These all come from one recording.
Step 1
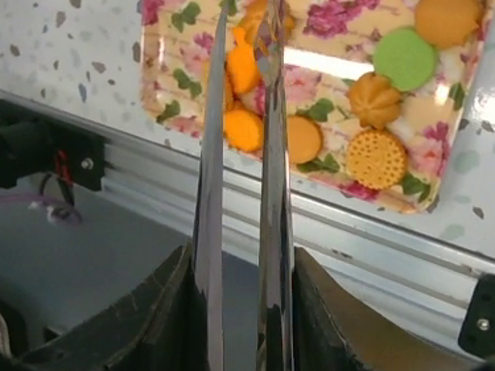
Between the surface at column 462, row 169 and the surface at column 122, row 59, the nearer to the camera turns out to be the surface at column 462, row 169.
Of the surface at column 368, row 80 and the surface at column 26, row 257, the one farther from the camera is the surface at column 26, row 257.
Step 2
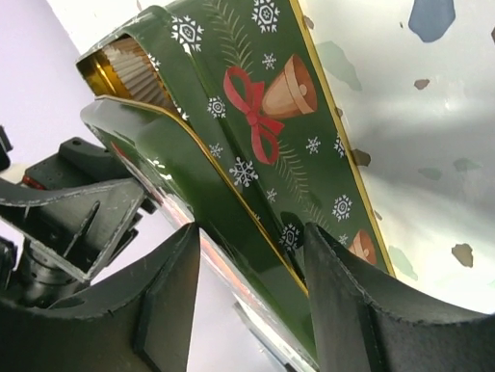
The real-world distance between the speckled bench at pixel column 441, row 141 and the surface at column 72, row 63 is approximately 609 millimetres.
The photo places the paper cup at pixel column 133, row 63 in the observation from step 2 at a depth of 205 millimetres.
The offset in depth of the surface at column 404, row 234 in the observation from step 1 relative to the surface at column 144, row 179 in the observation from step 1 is -149 millimetres.
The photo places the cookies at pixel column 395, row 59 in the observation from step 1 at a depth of 370 millimetres.
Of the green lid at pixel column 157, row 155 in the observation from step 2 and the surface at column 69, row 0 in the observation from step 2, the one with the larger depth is the surface at column 69, row 0 in the observation from step 2.
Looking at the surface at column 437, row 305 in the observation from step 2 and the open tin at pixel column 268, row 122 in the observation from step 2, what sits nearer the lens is the surface at column 437, row 305 in the observation from step 2.
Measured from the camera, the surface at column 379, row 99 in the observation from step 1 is 378 millimetres away.
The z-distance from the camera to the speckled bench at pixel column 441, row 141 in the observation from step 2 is 112 millimetres.
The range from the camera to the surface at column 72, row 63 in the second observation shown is 592 millimetres.
